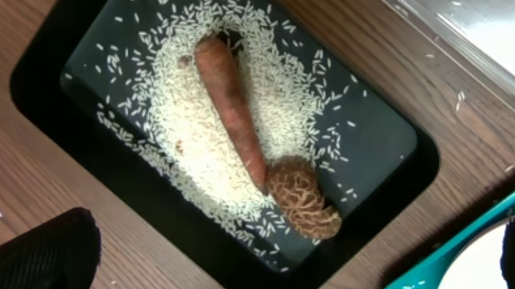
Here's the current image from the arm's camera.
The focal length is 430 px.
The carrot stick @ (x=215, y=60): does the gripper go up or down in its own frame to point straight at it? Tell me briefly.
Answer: Go down.
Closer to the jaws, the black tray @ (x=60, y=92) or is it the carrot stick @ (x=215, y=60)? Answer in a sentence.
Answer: Of the black tray and the carrot stick, the manipulator's fingertips sit nearer to the carrot stick.
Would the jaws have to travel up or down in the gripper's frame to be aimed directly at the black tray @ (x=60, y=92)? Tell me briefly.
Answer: Move down.
